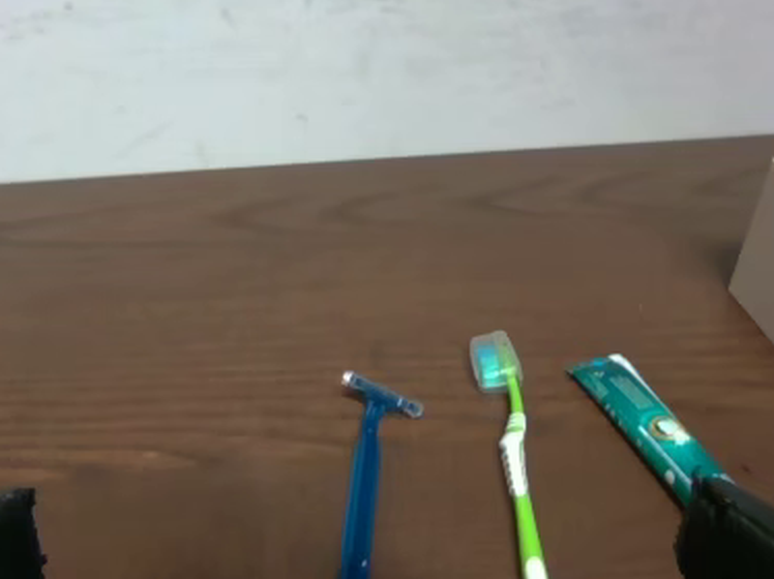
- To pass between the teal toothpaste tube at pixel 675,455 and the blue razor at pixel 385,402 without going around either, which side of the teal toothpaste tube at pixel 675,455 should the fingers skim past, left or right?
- left
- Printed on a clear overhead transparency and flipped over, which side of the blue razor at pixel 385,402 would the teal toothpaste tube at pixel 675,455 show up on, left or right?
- left
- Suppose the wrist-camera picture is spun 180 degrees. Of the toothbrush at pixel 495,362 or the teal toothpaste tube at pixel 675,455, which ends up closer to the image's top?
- the teal toothpaste tube
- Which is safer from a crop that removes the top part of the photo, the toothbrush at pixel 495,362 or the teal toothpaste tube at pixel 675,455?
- the teal toothpaste tube
